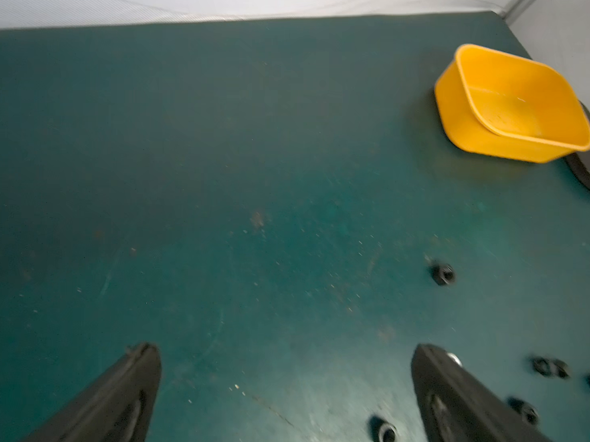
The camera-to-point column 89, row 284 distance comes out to 25 cm.
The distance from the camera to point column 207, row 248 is 29 cm.
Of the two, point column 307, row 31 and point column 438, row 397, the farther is point column 307, row 31.
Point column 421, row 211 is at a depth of 38 cm.
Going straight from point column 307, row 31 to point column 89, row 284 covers 44 cm.
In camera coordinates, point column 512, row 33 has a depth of 61 cm.
